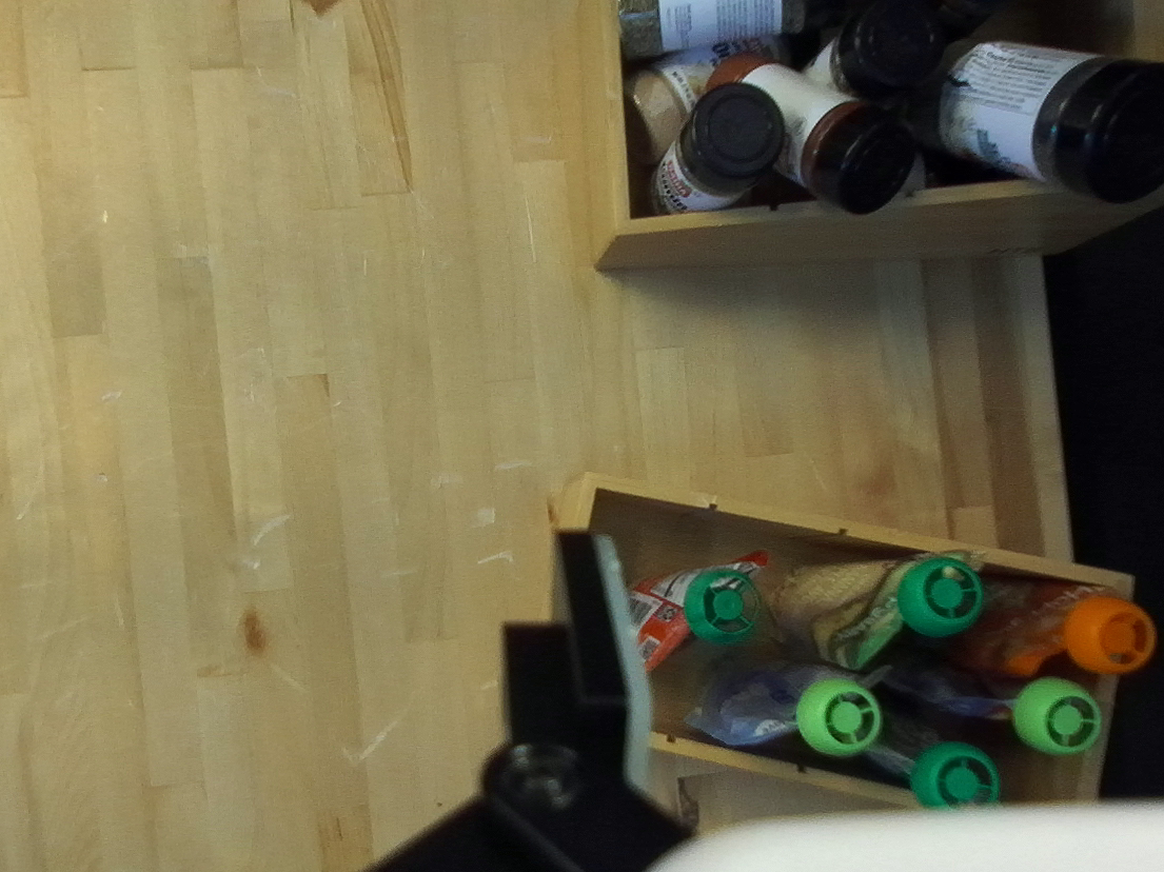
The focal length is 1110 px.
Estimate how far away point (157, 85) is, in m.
0.591
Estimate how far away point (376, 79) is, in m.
0.601
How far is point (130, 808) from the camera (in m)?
0.583
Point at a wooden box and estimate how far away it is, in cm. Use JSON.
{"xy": [681, 531], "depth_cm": 60.3}
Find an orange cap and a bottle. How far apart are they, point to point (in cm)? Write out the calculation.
Orange cap: pixel (1109, 630), depth ≈ 45.0 cm
Bottle: pixel (1074, 120), depth ≈ 45.4 cm
Gap across the image ≈ 21.0 cm
Depth gap = 45.4 - 45.0 = 0.4 cm
Distance = √(gap across the image² + depth gap²) = √(21.0² + 0.4²) = 21.0 cm
